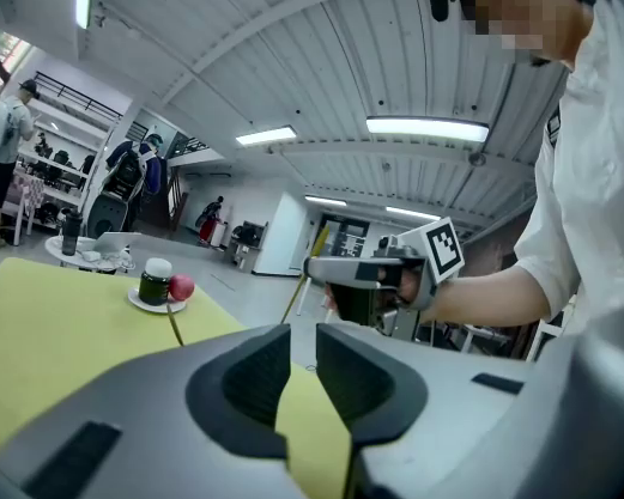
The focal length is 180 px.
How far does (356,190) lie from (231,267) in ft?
10.606

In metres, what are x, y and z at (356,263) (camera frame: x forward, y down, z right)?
(0.186, 0.015, 0.046)

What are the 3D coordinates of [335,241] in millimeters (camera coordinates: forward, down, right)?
(4338, -200, 579)

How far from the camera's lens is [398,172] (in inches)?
104.84

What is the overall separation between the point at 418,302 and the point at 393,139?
2484 millimetres

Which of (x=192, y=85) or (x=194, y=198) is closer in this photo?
(x=192, y=85)

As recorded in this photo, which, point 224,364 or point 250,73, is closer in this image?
point 224,364

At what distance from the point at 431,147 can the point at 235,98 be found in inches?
103.26

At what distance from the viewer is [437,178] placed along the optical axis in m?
2.401

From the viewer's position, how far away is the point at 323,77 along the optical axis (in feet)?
4.414

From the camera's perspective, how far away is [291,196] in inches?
162.31

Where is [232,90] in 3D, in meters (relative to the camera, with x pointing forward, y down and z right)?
(1.694, -2.034, -0.991)

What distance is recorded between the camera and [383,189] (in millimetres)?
3360

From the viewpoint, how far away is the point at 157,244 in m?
2.706

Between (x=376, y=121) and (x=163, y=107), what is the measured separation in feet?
10.995

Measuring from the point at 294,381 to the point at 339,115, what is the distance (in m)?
2.442

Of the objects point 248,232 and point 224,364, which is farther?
point 248,232

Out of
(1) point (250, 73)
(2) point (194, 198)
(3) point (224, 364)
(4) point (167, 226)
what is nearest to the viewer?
(3) point (224, 364)

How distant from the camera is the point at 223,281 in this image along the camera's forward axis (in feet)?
9.036

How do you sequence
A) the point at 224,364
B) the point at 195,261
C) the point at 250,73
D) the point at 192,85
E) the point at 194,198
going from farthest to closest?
1. the point at 194,198
2. the point at 195,261
3. the point at 192,85
4. the point at 250,73
5. the point at 224,364

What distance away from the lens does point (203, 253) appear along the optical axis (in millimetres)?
3489

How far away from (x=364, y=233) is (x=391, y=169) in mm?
1812

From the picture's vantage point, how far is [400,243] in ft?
0.764
